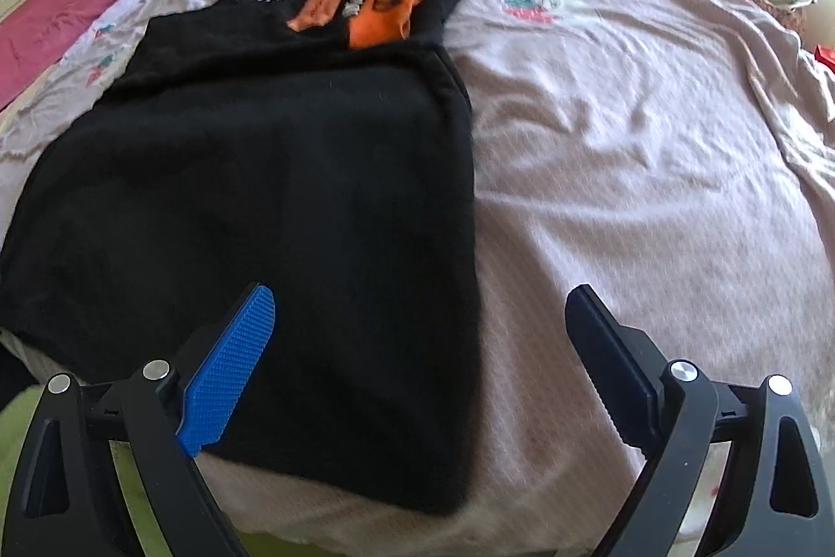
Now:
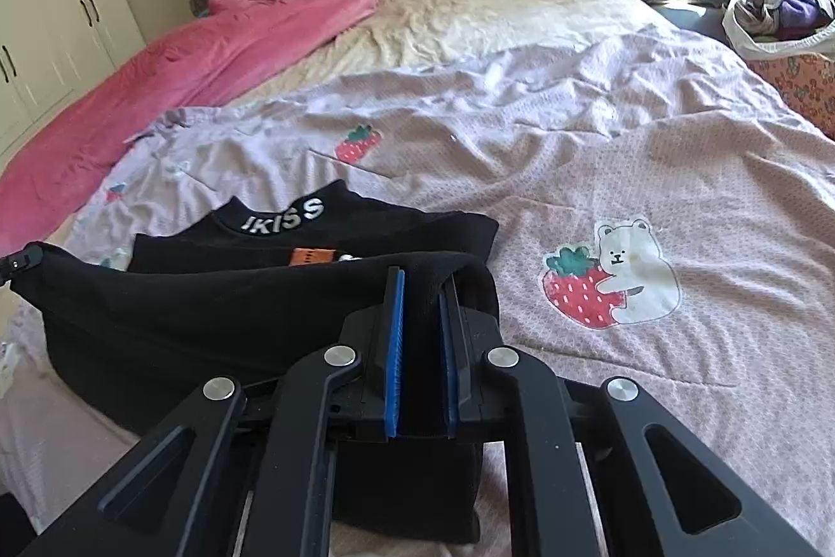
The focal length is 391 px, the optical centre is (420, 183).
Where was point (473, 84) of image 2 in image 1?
out of view
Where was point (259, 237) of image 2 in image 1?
[274, 2]
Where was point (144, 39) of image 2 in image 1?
out of view
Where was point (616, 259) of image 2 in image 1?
[553, 4]
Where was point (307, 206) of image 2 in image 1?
out of view
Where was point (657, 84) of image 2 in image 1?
out of view
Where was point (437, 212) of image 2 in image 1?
out of view
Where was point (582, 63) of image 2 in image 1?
out of view
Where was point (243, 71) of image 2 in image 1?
out of view
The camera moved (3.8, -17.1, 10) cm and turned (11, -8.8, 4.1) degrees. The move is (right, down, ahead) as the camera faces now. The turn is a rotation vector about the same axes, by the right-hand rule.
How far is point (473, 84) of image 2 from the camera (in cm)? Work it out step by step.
Same point in image 1: out of view, so can't triangulate
Depth ≈ 47.7 cm
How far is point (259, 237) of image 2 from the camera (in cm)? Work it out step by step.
Same point in image 1: (274, 2)
Lens distortion: too large to triangulate
Depth ≈ 34.7 cm
